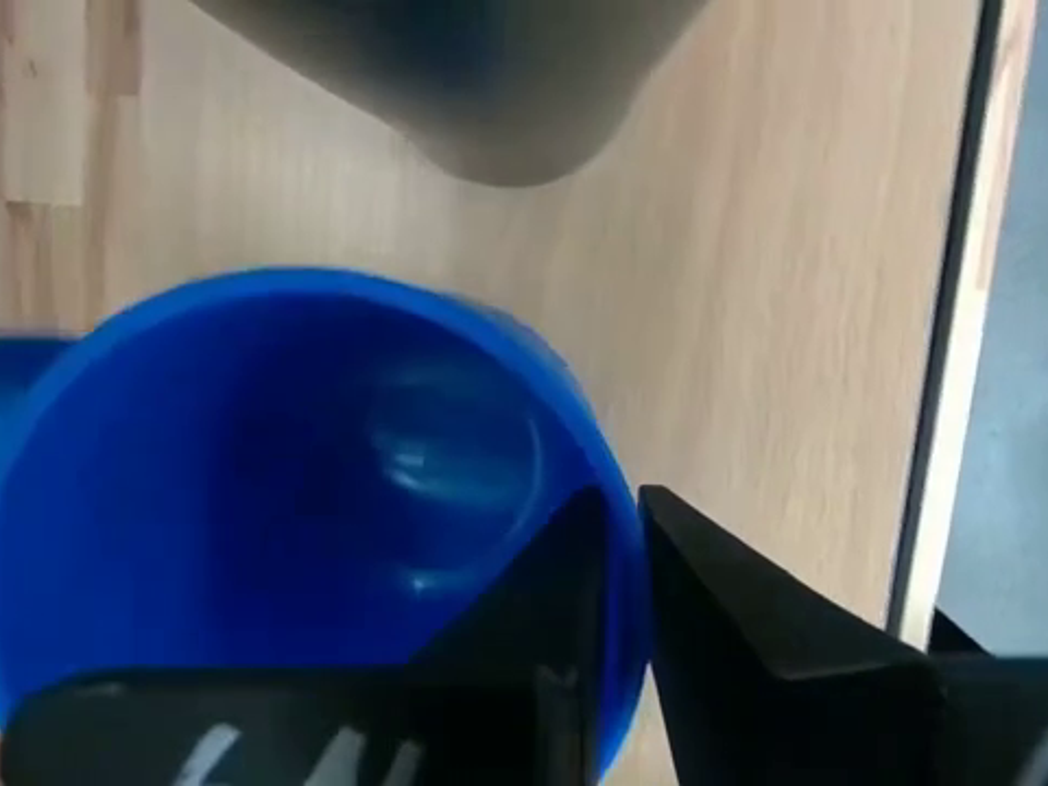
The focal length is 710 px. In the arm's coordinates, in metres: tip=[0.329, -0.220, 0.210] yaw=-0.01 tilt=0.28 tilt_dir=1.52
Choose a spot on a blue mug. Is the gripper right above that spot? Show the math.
Blue mug: at (265, 503)
Where the gripper would land: (602, 447)
Offset right in the picture ≈ -0.065 m
Offset up in the picture ≈ -0.003 m
Picture right, in the arm's axes = (cos(yaw), sin(yaw)) = (cos(-0.01), sin(-0.01)) = (1.000, -0.010)
Picture up, in the arm's axes = (-sin(yaw), cos(yaw)) = (0.010, 1.000)
Move = offset right · picture right + offset up · picture up = -0.065 · (1.000, -0.010) + (-0.003) · (0.010, 1.000) = (-0.065, -0.002) m
New position = tip + move = (0.329, -0.220) + (-0.065, -0.002) = (0.264, -0.222) m
Length of the move = √((-0.065)² + (-0.002)²) = 0.065 m
Lined up (within 0.02 m)? 0.065 ≥ 0.02, so no
